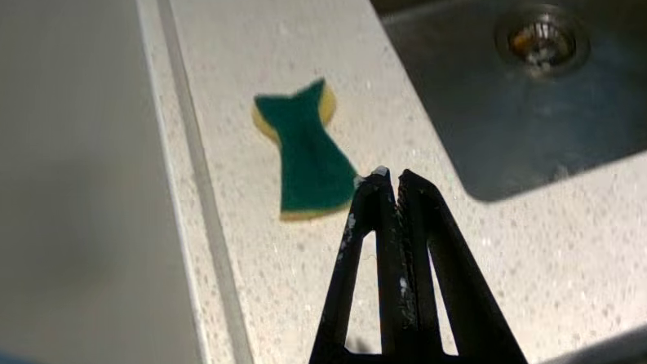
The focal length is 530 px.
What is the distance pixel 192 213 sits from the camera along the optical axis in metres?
0.30

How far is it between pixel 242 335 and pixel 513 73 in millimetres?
508

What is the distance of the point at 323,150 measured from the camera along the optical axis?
336mm

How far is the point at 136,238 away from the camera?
0.803 ft

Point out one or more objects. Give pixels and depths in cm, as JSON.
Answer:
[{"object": "sponge", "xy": [304, 153], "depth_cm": 33.6}, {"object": "tabletop", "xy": [560, 255], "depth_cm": 29.9}]

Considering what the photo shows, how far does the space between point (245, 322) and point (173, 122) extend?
0.13 metres

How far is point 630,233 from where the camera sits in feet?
0.99

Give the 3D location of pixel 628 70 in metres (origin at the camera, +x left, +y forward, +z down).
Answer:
(-0.375, 0.638, -0.137)

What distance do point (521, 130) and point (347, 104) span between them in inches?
12.41

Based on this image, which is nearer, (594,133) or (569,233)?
(569,233)

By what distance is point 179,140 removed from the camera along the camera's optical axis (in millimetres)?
325

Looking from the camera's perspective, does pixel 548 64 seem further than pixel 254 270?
Yes

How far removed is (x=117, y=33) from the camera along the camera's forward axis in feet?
1.07

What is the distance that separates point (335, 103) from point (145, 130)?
13.3 cm

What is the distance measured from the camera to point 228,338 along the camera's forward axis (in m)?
0.27

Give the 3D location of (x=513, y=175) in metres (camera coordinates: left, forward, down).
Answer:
(-0.210, 0.576, -0.007)

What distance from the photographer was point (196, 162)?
330 millimetres

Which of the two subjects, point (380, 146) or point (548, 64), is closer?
point (380, 146)
